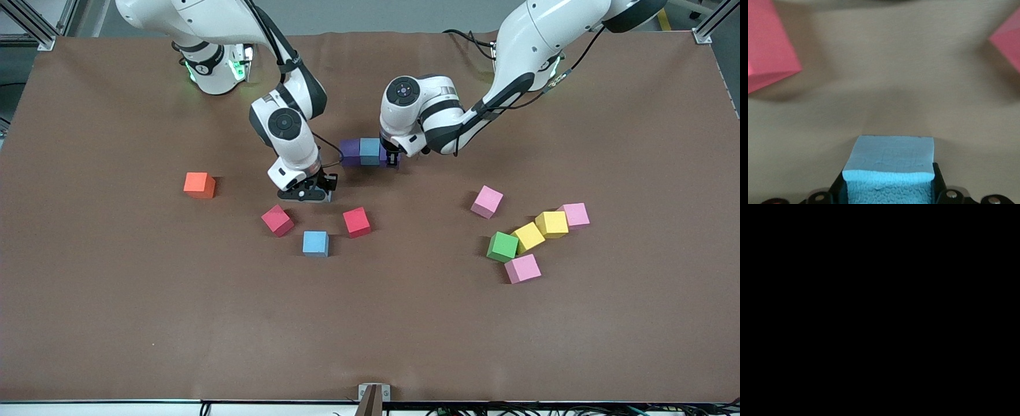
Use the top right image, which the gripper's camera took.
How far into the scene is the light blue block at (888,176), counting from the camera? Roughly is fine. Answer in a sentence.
That's 0.13 m.

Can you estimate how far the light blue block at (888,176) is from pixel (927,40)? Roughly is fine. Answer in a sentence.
I get 0.10 m.

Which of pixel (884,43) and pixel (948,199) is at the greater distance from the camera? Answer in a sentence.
The farther one is pixel (884,43).

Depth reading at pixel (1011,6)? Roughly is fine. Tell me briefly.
Estimated at 0.16 m.

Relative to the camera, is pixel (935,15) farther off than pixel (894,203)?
yes

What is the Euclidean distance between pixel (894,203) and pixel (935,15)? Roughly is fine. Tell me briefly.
Best guess: 0.13 m.

